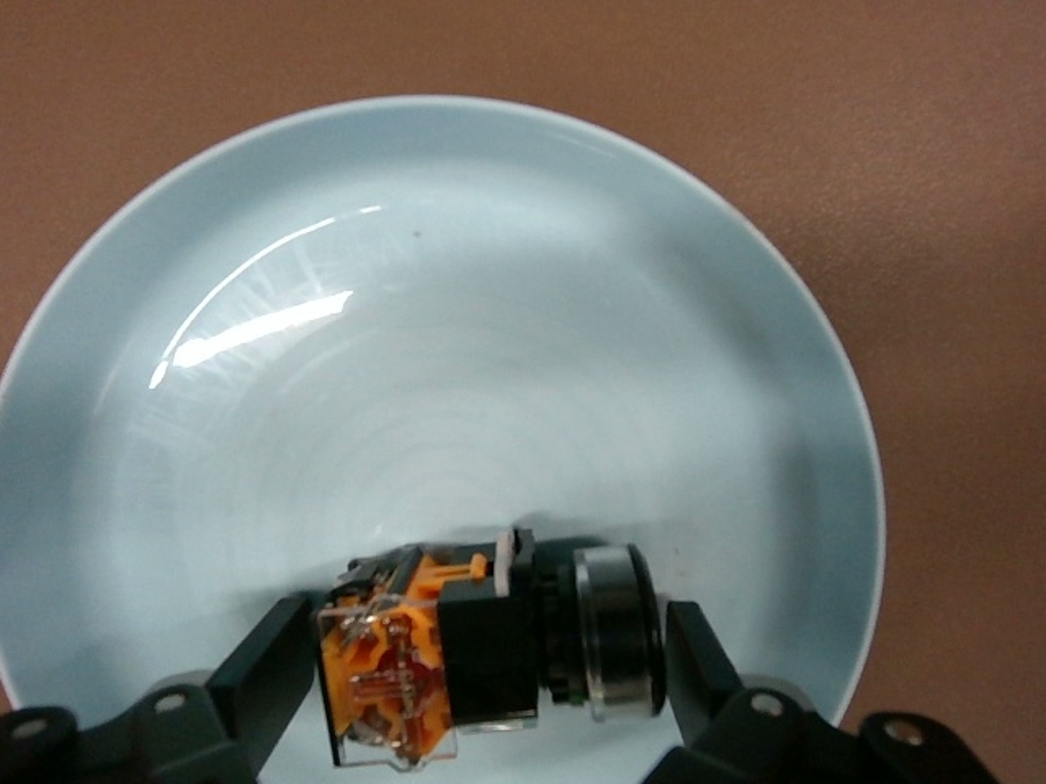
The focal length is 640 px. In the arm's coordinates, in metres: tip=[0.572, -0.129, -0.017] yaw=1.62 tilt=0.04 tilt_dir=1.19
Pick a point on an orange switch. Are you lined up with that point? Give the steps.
Orange switch: at (492, 655)
Where the gripper would land: (488, 638)
Offset right in the picture ≈ 0.003 m
Offset up in the picture ≈ 0.018 m (measured parallel to the ground, though from here the point appears below the landing spot)
Picture right, in the arm's axes = (cos(yaw), sin(yaw)) = (cos(1.62), sin(1.62)) = (-0.049, 0.999)
Picture up, in the arm's axes = (-sin(yaw), cos(yaw)) = (-0.999, -0.049)
Move = offset right × picture right + offset up × picture up = 0.003 × (-0.049, 0.999) + 0.018 × (-0.999, -0.049) = (-0.018, 0.002) m
Target = tip + move = (0.572, -0.129) + (-0.018, 0.002) = (0.554, -0.127) m
Length of the move = √((-0.018)² + 0.002²) = 0.018 m
Lined up (within 0.02 m)? 0.018 < 0.02, so yes
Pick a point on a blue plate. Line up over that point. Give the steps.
Blue plate: at (687, 294)
Where the gripper would land: (488, 638)
Offset right in the picture ≈ 0.046 m
Offset up in the picture ≈ 0.087 m
Picture right, in the arm's axes = (cos(yaw), sin(yaw)) = (cos(1.62), sin(1.62)) = (-0.049, 0.999)
Picture up, in the arm's axes = (-sin(yaw), cos(yaw)) = (-0.999, -0.049)
Move = offset right × picture right + offset up × picture up = 0.046 × (-0.049, 0.999) + 0.087 × (-0.999, -0.049) = (-0.089, 0.042) m
Target = tip + move = (0.572, -0.129) + (-0.089, 0.042) = (0.483, -0.087) m
Length of the move = √((-0.089)² + 0.042²) = 0.098 m
Lined up to begin with (within 0.02 m)? 0.098 ≥ 0.02, so no
